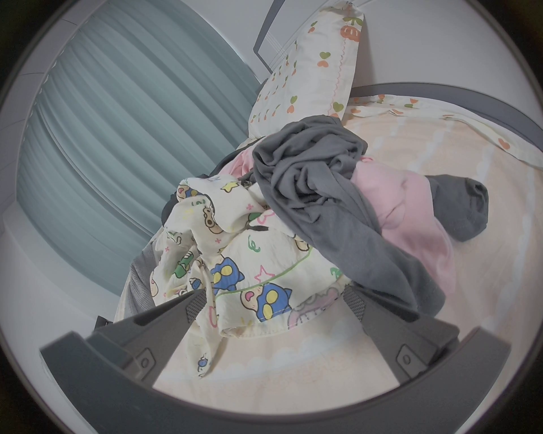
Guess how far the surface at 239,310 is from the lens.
12.5 centimeters, roughly.
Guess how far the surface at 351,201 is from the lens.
8.9 centimeters, roughly.
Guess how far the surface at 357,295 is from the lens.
7.2 centimeters, roughly.
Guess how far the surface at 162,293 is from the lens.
16.7 centimeters, roughly.
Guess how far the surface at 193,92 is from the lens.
82.2 centimeters, roughly.
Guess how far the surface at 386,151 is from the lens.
15.8 centimeters, roughly.
